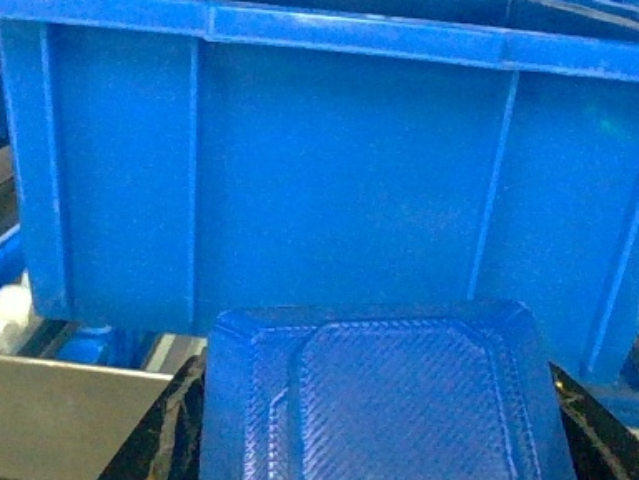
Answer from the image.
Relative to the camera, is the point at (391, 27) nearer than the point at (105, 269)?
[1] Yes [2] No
[1]

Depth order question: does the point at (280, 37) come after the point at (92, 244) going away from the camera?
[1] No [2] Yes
[1]

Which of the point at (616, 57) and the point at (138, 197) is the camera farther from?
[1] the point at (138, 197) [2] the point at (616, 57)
[1]

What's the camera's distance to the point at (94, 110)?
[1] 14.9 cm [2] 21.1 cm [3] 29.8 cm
[3]

